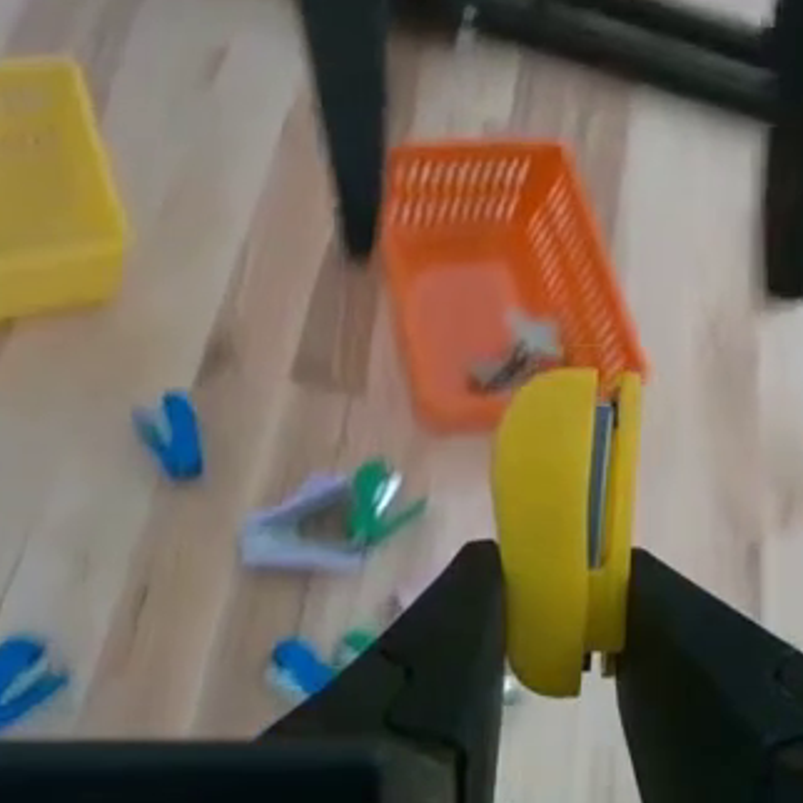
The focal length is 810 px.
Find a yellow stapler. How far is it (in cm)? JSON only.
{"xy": [572, 422], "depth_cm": 9.4}
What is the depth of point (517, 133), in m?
0.516
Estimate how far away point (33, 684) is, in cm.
31.7
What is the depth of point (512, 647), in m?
0.095
